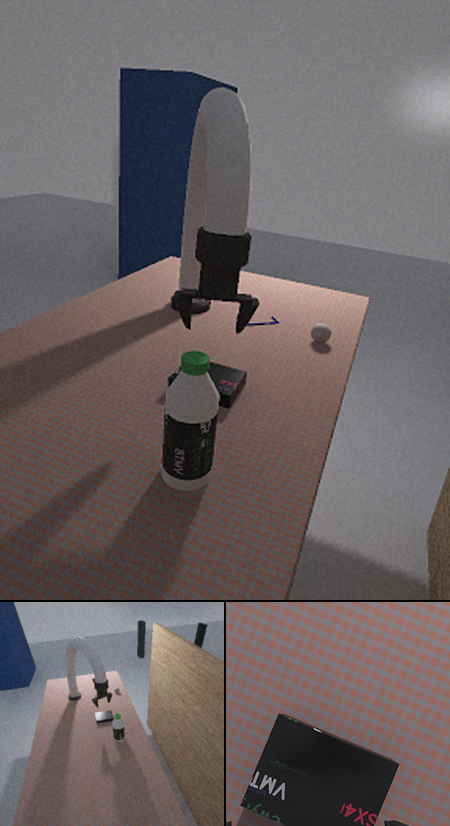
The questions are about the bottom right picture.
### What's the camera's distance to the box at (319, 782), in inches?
It's about 7.4 inches away.

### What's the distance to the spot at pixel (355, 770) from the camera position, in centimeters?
Depth: 18.9 centimeters.

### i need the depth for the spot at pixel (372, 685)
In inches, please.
I'd estimate 8.4 inches.

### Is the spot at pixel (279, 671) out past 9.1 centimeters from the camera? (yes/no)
Yes.

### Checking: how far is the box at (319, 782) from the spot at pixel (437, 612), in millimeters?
Estimated: 174 millimeters.

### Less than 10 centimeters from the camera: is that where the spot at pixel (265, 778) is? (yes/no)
No.

